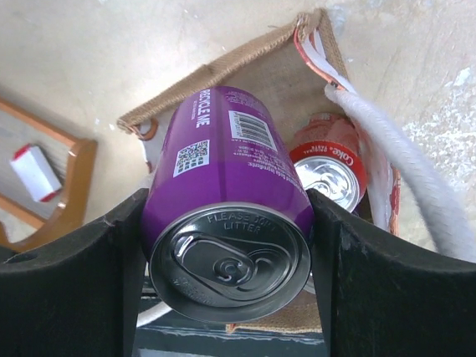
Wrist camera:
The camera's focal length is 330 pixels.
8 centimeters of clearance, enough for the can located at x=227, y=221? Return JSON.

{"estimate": true}

